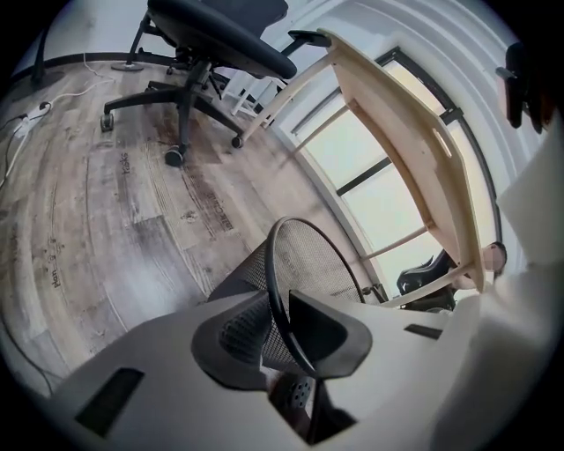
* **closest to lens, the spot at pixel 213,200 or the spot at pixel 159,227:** the spot at pixel 159,227
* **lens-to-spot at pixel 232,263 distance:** 37 cm
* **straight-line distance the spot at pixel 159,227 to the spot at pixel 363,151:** 171 cm
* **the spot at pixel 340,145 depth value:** 128 cm
